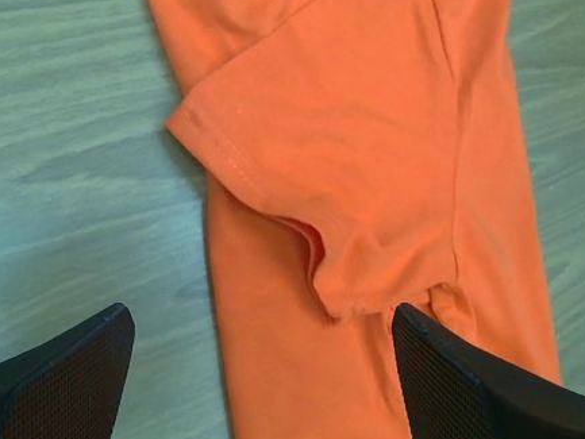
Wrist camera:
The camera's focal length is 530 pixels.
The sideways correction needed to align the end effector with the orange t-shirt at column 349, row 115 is 4 cm right.
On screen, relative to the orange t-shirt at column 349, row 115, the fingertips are lower.
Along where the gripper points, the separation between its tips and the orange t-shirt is 16 cm.
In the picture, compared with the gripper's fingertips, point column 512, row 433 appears lower.
